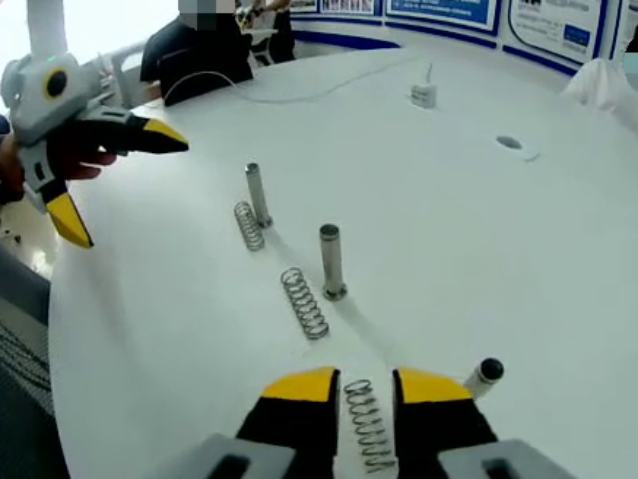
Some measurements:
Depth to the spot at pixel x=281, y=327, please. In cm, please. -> I'd estimate 19.4 centimeters.
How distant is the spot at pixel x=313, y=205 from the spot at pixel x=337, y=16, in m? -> I get 3.607 meters.
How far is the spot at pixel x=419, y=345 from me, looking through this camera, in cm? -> The camera is 17.6 centimeters from the spot at pixel x=419, y=345.
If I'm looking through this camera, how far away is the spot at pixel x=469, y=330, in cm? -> Depth: 17.8 centimeters.
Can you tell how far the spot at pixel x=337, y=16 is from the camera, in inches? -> I'd estimate 112.8 inches.
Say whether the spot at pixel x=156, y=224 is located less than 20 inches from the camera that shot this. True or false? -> True.
